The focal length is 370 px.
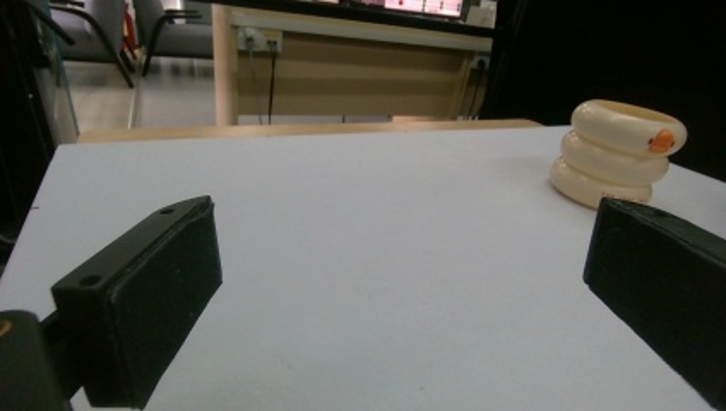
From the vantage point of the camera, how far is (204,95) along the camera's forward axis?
2918 mm

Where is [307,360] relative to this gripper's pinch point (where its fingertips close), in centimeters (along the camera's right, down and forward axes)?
(-3.8, 7.7, 7.8)

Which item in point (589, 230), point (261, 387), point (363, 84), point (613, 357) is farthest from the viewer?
point (363, 84)

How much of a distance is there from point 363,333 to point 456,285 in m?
0.082

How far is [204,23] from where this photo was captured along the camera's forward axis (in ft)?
10.196

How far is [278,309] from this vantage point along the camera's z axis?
0.217 m

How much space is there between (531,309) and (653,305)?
0.606 feet

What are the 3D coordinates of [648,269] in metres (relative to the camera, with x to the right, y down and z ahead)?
(0.060, 0.013, 0.078)

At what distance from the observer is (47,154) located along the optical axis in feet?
3.859

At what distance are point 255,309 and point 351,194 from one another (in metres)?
0.162

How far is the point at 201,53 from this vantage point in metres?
3.159

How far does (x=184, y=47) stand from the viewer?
3138 millimetres

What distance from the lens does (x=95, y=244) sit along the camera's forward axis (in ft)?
0.788

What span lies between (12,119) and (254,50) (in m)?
0.809

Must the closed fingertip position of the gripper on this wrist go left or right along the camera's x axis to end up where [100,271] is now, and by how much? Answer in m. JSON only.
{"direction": "left", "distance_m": 0.053}

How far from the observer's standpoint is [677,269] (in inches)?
2.82

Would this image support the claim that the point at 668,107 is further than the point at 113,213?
Yes

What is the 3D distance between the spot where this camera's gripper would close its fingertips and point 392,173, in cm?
29.7

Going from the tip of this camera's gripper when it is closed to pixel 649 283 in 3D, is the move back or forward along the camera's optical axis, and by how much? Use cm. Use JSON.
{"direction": "back", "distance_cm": 3.4}

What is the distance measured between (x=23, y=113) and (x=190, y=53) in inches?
93.20

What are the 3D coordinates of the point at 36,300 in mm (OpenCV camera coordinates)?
(-174, 50, 196)

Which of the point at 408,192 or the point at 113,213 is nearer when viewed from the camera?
the point at 113,213

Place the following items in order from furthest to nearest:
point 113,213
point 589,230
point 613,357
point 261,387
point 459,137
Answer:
point 459,137 → point 589,230 → point 113,213 → point 613,357 → point 261,387

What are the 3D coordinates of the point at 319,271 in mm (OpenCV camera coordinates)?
(-30, 44, 251)

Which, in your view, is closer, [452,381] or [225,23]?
[452,381]

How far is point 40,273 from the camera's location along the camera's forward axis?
213 mm

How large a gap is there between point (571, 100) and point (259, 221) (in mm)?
1154
